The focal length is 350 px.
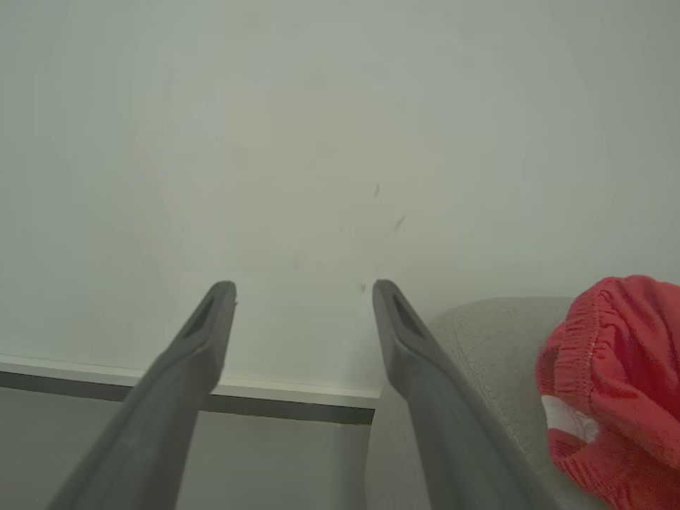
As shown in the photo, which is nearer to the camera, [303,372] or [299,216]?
[299,216]

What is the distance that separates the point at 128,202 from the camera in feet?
1.33

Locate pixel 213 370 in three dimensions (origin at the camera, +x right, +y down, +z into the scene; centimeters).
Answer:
(-3.5, 3.2, 9.1)

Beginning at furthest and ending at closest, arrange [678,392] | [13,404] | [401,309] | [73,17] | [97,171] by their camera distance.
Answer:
[13,404] → [97,171] → [73,17] → [678,392] → [401,309]

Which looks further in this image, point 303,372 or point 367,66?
point 303,372

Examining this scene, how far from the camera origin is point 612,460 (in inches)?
5.64

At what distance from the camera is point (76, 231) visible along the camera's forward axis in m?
0.42

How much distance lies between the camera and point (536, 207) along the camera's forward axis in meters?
0.41

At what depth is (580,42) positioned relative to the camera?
34.0cm

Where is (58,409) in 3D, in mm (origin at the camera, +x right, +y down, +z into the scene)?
(-446, 243, 496)

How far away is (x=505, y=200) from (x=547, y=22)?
16.7 centimetres

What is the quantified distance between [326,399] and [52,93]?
1.698 ft

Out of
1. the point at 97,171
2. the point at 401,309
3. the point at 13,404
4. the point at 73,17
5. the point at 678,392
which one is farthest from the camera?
the point at 13,404

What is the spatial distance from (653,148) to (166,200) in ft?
1.75

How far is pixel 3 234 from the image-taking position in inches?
16.67

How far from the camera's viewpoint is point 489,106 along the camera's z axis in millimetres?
366

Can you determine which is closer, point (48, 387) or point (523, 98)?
point (523, 98)

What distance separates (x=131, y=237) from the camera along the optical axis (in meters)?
0.42

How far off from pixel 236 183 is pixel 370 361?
1.000 feet

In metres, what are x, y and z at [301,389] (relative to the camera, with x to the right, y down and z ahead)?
(-0.058, 0.206, 0.514)

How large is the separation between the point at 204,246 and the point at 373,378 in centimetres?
30.7

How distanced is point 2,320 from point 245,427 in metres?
0.41

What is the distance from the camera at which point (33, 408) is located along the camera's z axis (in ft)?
1.61
